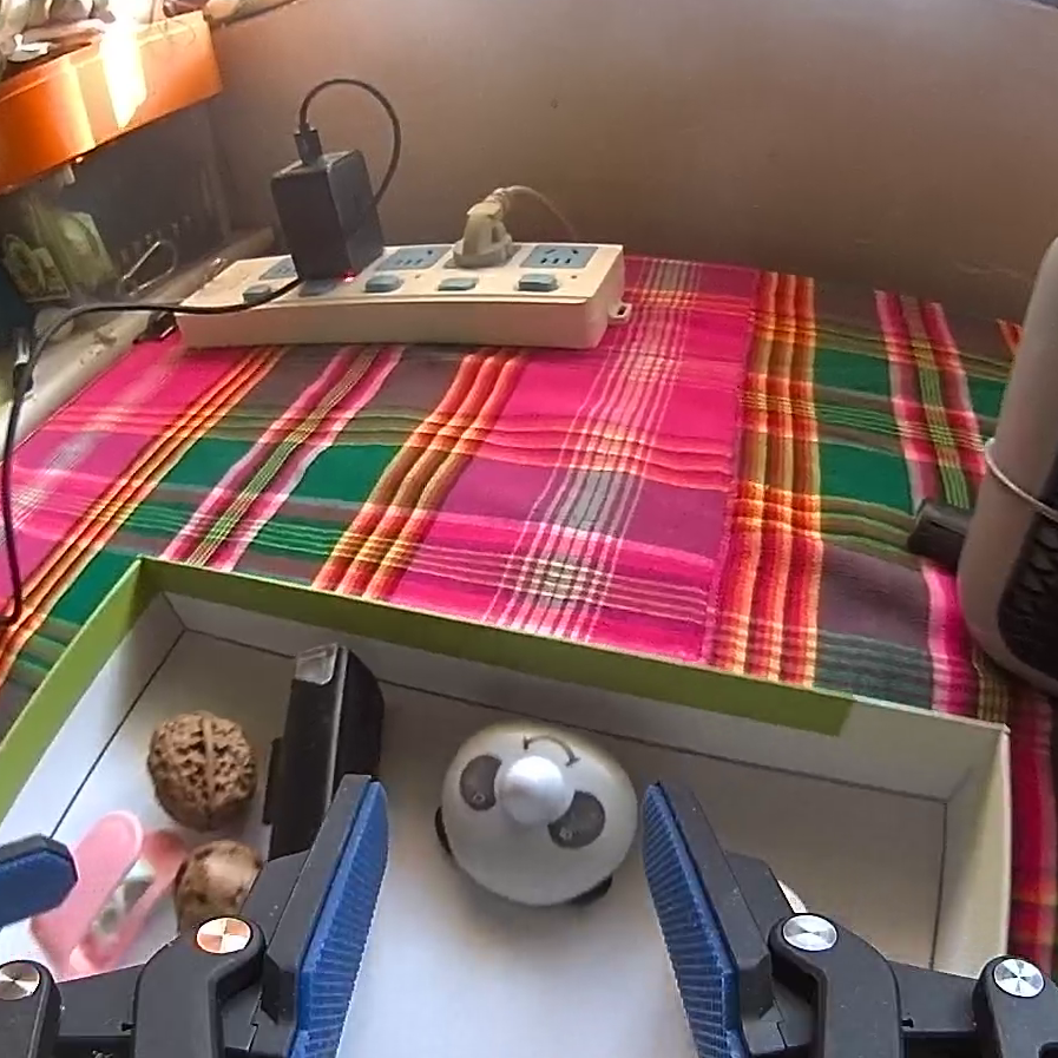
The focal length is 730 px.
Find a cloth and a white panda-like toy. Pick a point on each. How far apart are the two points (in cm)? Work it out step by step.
Cloth: at (713, 484), depth ≈ 24.5 cm
White panda-like toy: at (536, 814), depth ≈ 14.9 cm
Offset in the image plane ≈ 11.0 cm
Depth offset = 24.5 - 14.9 = 9.6 cm
Straight-line distance = √(offset in the image plane² + depth offset²) = √(11.0² + 9.6²) = 14.6 cm
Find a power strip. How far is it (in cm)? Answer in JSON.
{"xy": [556, 293], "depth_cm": 30.4}
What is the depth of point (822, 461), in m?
0.248
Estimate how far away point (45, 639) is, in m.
0.237
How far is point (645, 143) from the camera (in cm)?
38.6
